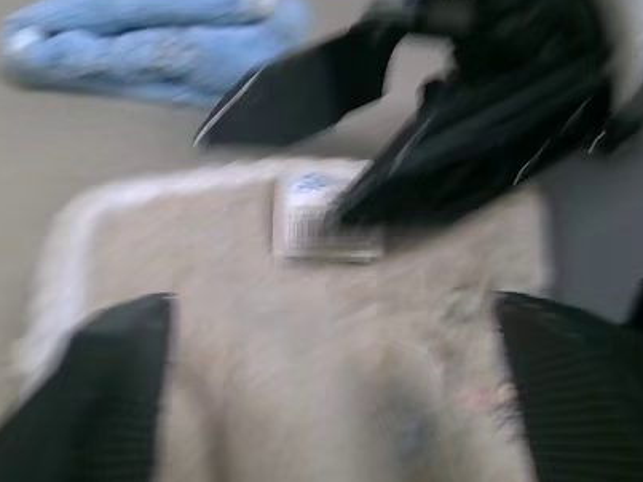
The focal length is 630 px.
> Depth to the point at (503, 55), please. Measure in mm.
175 mm
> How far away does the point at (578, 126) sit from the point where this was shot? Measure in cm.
15.8 cm
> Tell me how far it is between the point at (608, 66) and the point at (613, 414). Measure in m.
0.113 m
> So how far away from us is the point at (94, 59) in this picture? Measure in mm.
323 mm
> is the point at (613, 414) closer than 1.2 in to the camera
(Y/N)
N
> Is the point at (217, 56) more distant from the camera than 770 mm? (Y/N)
N
